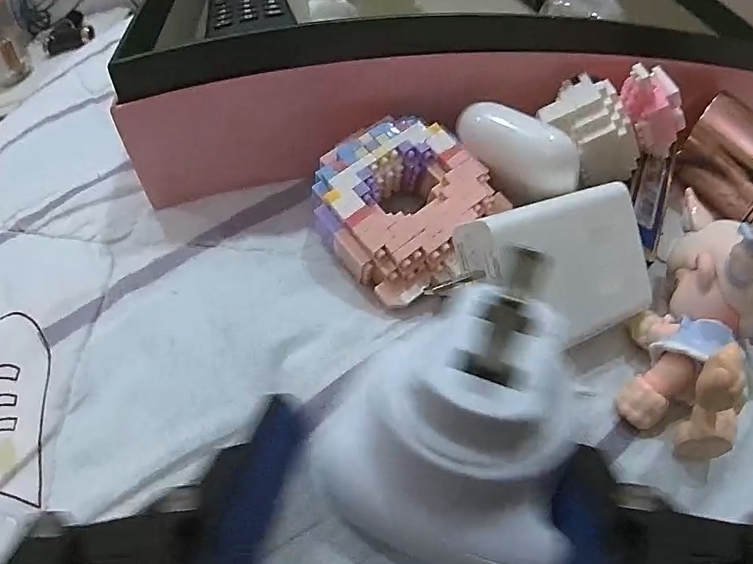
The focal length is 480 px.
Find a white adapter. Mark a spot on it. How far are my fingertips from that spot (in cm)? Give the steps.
Where the fingertips would meet: pixel (403, 406), depth: about 13.1 cm
White adapter: pixel (587, 236), depth: about 12.0 cm
Forward = object depth - fingertip depth = 12.0 - 13.1 = -1.1 cm
Right of the fingertips: about 4.8 cm
Down from the fingertips: about -4.6 cm
Total distance = sqrt(forward^2 + right^2 + down^2) = sqrt((-1.1)^2 + 4.8^2 + (-4.6)^2) = 6.7 cm
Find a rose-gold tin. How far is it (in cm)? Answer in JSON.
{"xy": [743, 169], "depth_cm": 14.9}
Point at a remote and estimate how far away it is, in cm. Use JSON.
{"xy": [247, 0], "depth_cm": 21.4}
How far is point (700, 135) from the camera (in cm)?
15.9
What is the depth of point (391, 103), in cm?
14.8
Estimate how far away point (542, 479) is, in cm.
8.5
